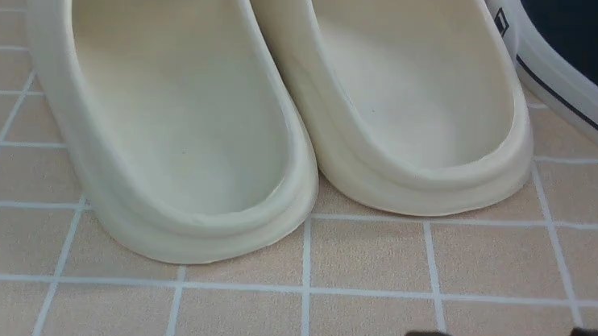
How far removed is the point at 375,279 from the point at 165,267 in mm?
82

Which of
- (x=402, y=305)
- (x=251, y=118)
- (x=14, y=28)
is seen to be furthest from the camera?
(x=14, y=28)

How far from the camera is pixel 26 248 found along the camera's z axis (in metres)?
0.29

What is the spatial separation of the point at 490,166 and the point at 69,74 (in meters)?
0.17

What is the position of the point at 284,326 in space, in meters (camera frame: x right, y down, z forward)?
(-0.005, 0.058, 0.262)

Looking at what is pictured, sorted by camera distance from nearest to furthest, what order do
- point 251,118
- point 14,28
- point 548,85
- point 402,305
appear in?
point 402,305 → point 251,118 → point 548,85 → point 14,28

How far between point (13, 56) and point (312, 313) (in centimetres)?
23.0

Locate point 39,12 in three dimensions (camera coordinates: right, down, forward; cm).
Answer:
(-12.0, -7.2, 33.2)

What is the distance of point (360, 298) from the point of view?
0.27 m

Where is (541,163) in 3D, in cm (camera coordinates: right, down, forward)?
(10.5, -0.1, 33.1)

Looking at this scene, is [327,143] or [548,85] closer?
[327,143]

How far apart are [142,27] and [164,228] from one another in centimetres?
14.8

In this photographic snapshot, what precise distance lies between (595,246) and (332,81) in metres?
0.12

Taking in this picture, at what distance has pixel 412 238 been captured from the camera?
0.30 meters

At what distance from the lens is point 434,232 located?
29.9 cm

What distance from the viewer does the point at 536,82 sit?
1.191 feet

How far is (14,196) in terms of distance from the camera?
30.9 centimetres

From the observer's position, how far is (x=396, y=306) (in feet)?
0.89

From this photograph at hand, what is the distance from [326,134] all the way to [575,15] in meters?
0.13

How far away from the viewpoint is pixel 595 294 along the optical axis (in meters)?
0.28

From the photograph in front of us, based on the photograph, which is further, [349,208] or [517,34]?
[517,34]

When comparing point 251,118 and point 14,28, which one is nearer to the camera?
point 251,118

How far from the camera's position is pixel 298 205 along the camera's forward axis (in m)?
0.28
